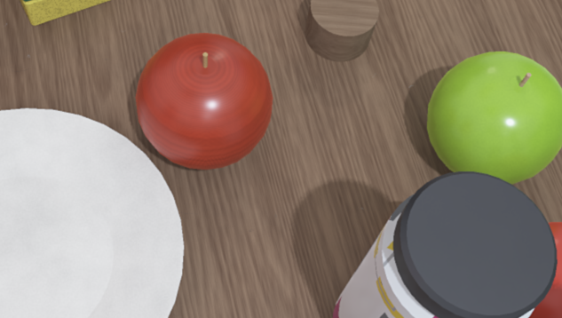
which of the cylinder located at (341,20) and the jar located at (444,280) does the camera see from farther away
cylinder

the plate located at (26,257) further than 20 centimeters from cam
Yes.

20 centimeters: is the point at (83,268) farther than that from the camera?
Yes.

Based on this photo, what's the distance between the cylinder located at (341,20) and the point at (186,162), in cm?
14.4

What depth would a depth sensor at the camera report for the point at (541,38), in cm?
50.0

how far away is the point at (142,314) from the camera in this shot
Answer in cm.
36.9

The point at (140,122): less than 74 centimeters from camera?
Yes.

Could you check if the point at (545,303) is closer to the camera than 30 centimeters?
No.

